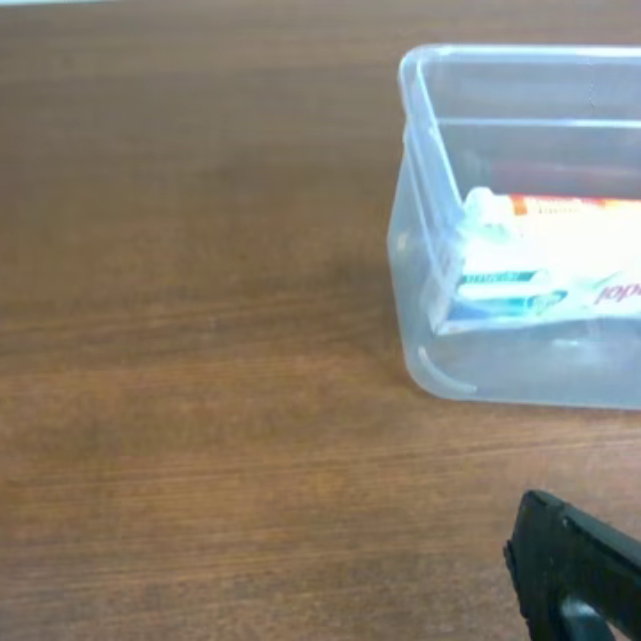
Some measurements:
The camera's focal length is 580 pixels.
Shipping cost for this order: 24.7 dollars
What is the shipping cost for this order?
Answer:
24.7 dollars
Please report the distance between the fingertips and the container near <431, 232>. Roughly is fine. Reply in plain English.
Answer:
The container near <431, 232> is located 0.16 m from the end effector's fingertips.
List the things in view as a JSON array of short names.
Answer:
["clear plastic container", "white tube with red and blue markings", "brown wooden surface", "black gripper part"]
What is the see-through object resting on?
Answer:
A brown wooden surface
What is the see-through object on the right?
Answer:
A clear plastic container
